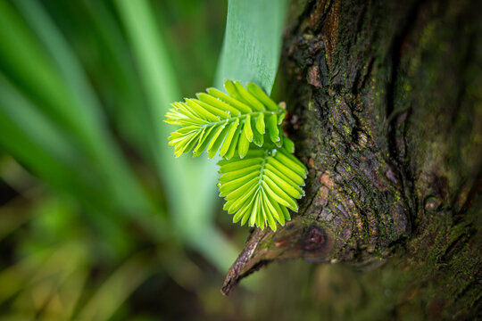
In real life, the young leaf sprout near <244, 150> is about 1.6 inches long.
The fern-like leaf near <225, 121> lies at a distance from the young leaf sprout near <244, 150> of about 0.4 inches.
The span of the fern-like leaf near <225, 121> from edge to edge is 0.8 inches.
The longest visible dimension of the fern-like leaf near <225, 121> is 1.2 inches.
